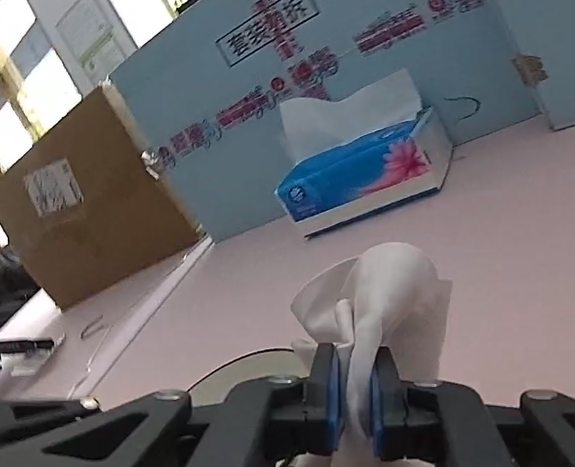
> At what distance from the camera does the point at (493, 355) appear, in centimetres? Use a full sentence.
Relative to the camera, the point at (493, 355) sits at a depth of 25 cm.
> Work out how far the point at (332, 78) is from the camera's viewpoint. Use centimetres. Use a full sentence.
From the viewpoint of this photo, the point at (332, 78) is 55 cm away.
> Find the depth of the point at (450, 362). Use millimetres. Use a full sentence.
Measured from the camera, the point at (450, 362) is 261 mm away.
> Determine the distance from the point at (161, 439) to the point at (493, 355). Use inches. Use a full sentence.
The actual distance between the point at (161, 439) and the point at (493, 355) is close to 8 in.
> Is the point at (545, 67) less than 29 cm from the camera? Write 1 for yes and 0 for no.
0
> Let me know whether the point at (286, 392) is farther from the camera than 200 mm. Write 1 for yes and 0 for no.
0
